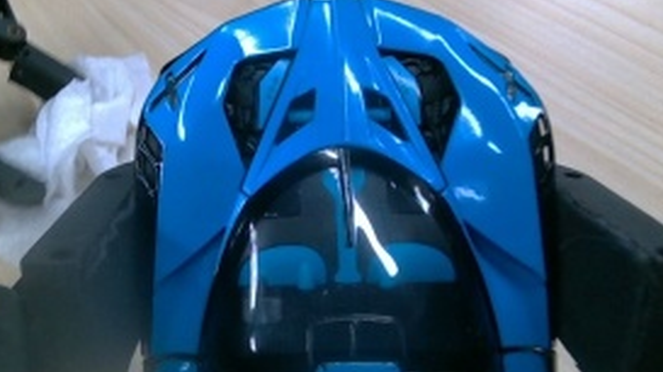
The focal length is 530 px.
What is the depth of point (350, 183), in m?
0.071
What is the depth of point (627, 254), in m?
0.066
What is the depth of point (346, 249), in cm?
6.9
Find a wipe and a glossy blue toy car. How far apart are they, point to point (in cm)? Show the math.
Wipe: pixel (78, 142), depth ≈ 20.8 cm
Glossy blue toy car: pixel (343, 159), depth ≈ 7.1 cm
Difference in the image plane ≈ 9.0 cm
Depth difference = 20.8 − 7.1 = 13.7 cm
Straight-line distance = √(difference in the image plane² + depth difference²) = √(9.0² + 13.7²) = 16.4 cm
